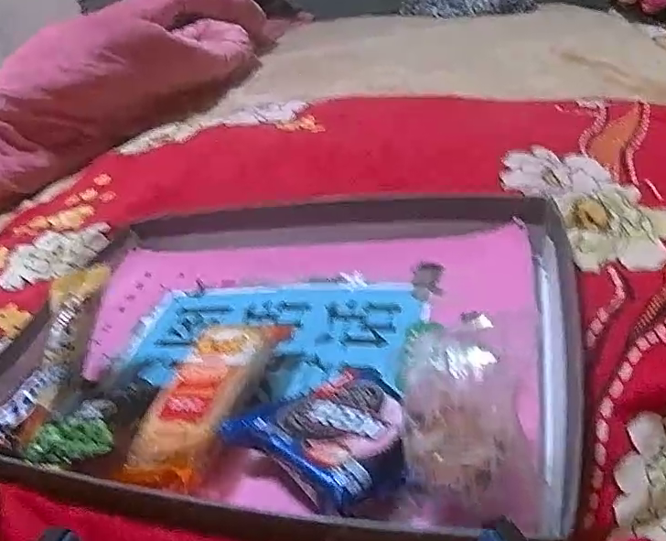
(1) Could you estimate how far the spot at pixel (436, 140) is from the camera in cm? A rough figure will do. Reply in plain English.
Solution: Looks like 52 cm.
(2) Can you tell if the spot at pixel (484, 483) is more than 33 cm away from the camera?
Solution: No
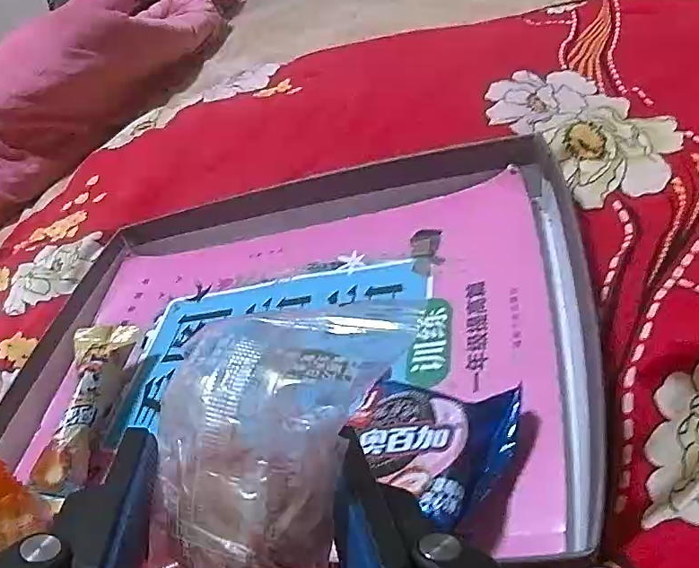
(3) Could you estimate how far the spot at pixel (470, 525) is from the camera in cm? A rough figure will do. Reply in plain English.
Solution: Looks like 17 cm.
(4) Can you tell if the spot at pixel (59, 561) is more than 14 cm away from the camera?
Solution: No
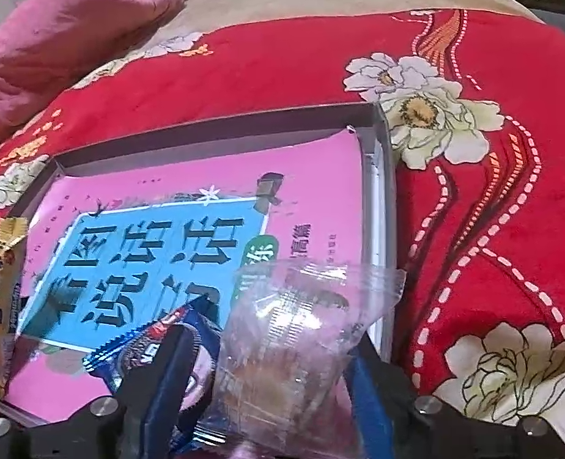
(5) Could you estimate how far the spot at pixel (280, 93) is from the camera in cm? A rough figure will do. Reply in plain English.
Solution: Looks like 34 cm.
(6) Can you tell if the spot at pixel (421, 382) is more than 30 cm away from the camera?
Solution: No
